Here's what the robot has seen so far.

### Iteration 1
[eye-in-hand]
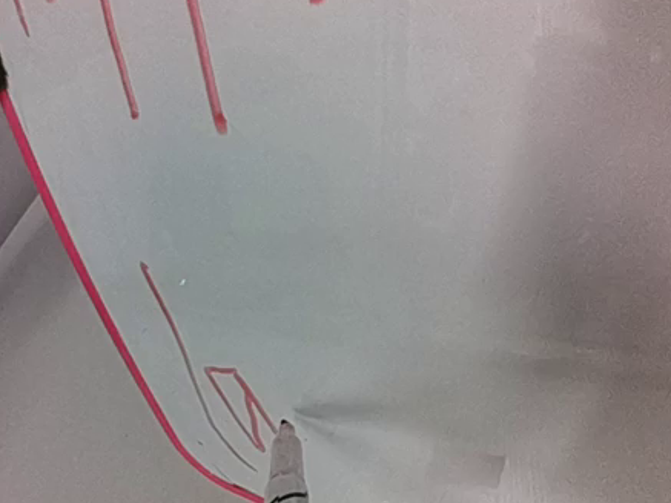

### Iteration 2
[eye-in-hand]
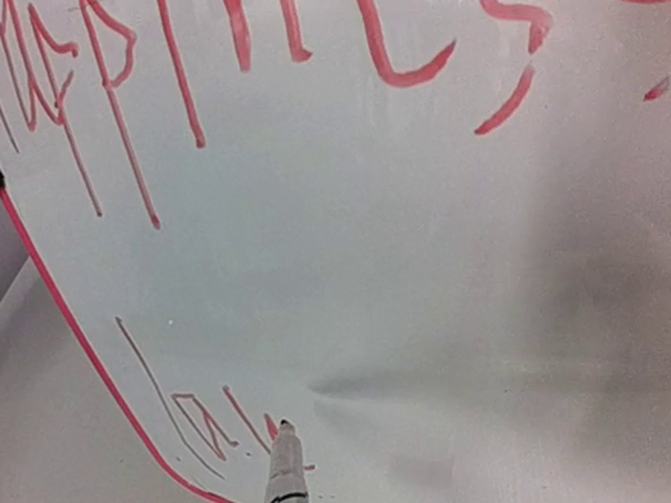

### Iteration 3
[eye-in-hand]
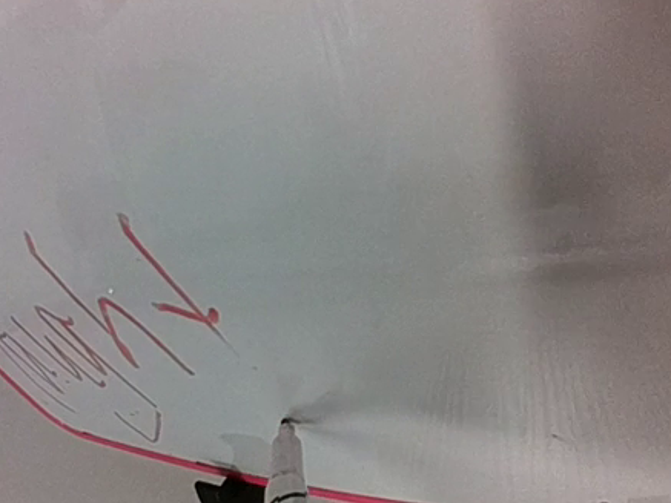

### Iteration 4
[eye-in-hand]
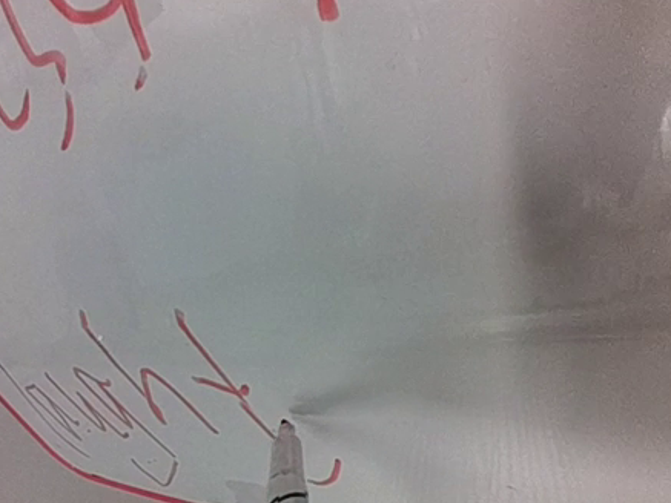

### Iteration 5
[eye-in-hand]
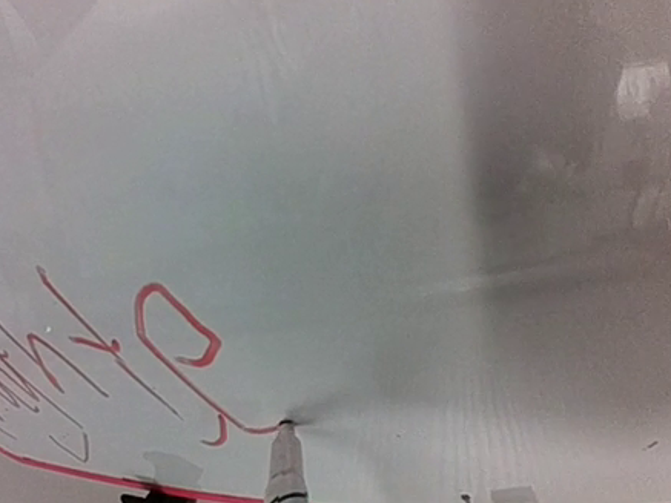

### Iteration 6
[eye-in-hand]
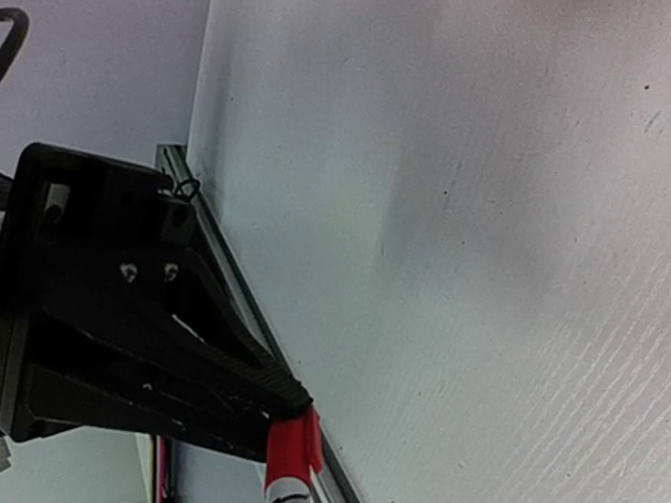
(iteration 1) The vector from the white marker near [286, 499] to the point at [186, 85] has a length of nine centimetres.
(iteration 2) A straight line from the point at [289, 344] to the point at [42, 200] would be ten centimetres long.
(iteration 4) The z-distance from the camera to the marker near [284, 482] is eleven centimetres.
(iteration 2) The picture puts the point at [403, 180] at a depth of ten centimetres.
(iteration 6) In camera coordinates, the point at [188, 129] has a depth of sixty-six centimetres.
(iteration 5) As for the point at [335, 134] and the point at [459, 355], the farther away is the point at [459, 355].
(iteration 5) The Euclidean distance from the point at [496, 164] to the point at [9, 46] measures nine centimetres.
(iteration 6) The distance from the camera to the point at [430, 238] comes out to twenty-three centimetres.
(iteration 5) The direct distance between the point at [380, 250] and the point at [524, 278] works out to three centimetres.
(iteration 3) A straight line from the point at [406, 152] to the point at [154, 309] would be eight centimetres long.
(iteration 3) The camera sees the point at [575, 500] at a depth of twelve centimetres.
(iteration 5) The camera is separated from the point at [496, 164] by eight centimetres.
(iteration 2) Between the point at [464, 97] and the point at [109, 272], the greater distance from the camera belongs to the point at [109, 272].
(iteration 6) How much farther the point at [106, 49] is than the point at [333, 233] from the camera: twenty-four centimetres.
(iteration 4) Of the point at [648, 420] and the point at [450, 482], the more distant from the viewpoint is the point at [450, 482].
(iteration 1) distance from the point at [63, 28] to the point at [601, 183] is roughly twelve centimetres
